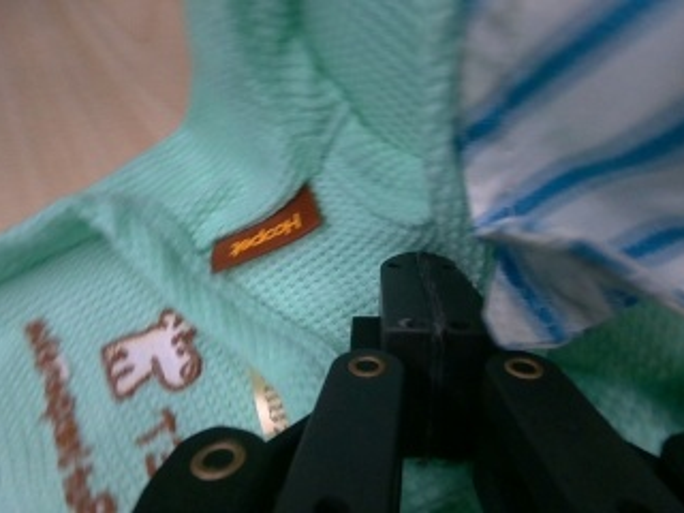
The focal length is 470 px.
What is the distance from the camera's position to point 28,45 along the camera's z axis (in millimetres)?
183

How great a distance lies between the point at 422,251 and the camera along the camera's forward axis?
4.10 inches

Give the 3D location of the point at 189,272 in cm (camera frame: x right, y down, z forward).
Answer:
(-4.1, 0.4, 12.9)

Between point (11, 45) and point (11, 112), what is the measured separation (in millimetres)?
36

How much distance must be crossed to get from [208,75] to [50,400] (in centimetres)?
10.1

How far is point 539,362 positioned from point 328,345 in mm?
40

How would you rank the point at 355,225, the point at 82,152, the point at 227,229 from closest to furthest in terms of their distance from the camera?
1. the point at 355,225
2. the point at 227,229
3. the point at 82,152

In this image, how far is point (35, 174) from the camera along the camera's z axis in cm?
15.4

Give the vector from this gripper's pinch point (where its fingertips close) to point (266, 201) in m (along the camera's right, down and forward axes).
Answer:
(-0.034, -0.020, 0.003)

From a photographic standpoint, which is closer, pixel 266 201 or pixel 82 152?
pixel 266 201

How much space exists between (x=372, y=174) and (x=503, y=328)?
55 mm

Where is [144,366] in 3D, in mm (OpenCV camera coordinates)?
(-49, 28, 120)

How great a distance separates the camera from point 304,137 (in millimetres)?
121

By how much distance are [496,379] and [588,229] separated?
0.081 ft

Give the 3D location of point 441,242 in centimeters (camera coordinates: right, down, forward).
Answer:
(2.2, -0.3, 10.2)

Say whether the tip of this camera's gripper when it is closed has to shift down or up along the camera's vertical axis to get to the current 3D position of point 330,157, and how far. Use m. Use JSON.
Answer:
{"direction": "up", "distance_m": 0.032}

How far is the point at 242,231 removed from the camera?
130 mm

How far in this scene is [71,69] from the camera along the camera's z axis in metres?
0.17

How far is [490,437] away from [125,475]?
8.5 cm

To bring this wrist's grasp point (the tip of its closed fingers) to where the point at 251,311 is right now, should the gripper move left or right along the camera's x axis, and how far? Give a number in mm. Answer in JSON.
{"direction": "left", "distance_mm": 39}

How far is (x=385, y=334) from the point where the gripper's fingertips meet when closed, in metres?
0.04

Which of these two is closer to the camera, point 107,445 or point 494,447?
point 494,447

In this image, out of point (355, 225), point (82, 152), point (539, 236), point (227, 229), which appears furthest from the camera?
point (82, 152)

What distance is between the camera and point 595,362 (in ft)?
0.27

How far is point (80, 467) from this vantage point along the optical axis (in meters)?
0.11

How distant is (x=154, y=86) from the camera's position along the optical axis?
0.16m

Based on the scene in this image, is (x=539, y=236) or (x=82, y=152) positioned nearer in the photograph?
(x=539, y=236)
